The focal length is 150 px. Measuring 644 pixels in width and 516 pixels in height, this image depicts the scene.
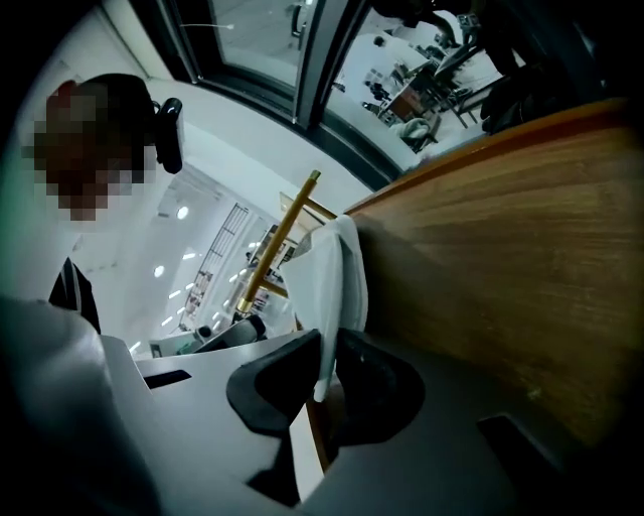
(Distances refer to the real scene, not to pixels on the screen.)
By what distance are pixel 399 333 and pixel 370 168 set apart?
898 mm

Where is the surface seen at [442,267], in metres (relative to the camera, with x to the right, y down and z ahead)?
(0.089, 0.009, 0.101)

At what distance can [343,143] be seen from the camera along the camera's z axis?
0.725 metres

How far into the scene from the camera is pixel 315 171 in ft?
1.189

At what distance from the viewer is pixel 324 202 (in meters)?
0.758

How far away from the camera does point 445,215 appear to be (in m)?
0.115

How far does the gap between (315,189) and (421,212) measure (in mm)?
679

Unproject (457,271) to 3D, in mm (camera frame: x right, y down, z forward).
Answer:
(92, 11, 88)

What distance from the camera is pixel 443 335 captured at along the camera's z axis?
0.078 metres

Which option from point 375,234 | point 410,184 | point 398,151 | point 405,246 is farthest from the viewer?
point 398,151

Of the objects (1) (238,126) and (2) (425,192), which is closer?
(2) (425,192)

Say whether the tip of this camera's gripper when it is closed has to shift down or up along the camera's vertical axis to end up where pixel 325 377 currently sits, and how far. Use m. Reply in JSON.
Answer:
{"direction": "down", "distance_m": 0.039}

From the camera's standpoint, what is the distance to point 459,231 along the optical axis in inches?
3.80

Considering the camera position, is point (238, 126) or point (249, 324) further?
point (238, 126)

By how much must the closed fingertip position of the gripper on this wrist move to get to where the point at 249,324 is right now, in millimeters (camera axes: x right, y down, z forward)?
(-72, 15, 30)

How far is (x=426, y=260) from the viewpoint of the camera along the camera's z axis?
11.8 centimetres

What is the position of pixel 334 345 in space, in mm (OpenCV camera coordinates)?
(5, 64, 100)

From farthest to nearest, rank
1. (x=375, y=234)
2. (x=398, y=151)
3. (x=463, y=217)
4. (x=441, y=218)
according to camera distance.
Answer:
(x=398, y=151) > (x=375, y=234) > (x=441, y=218) > (x=463, y=217)

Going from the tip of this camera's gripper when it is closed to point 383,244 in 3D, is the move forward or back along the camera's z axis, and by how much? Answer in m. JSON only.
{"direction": "forward", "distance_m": 0.081}

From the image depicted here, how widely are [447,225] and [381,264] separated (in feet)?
0.275

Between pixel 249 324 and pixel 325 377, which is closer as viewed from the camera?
pixel 325 377

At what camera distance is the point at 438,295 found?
9.5 cm

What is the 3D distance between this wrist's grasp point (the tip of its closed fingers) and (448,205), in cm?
15.6

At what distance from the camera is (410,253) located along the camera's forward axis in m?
0.139

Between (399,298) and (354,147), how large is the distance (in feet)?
2.952

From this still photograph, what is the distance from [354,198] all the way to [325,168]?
0.221 metres

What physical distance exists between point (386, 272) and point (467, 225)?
3.59 inches
